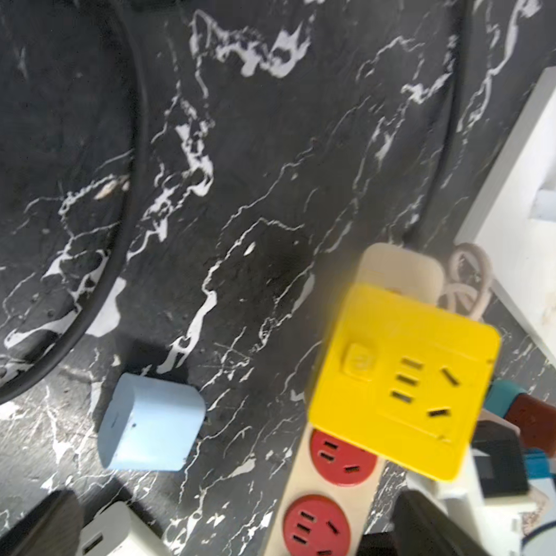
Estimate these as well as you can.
Is it an upward or downward move in the gripper's image to point at the yellow cube adapter? Answer: up
Is it an upward or downward move in the gripper's image to point at the red socket at [318, 530]? Answer: down
Is the gripper currently to the right of the yellow cube adapter, so that it must move left? Answer: no
Side offset from my fingertips to the red socket at [318, 530]? Measure in centimetres. Positive means right. Answer: 4
What is the projected distance from the fingertips to the yellow cube adapter along the approach direction? Measure in centimetres. Answer: 5
How far must the jaws travel forward to reach the level of the red socket at [318, 530]? Measure in centimetres. Answer: 6
